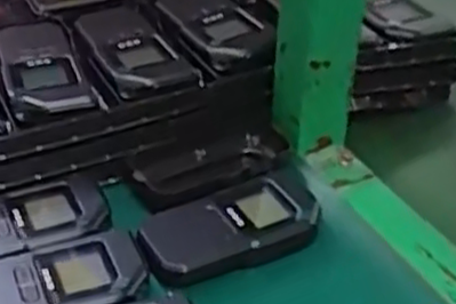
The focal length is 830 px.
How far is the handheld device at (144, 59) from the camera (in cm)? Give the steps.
Opposite edges: (74, 23), (200, 82)
True span ~ 10.5 cm
Span in pixels = sqrt((200 - 74)**2 + (82 - 23)**2) = 139 px
Distance = focal length * true span / span in pixels = 830 * 10.5 / 139 = 62.7 cm
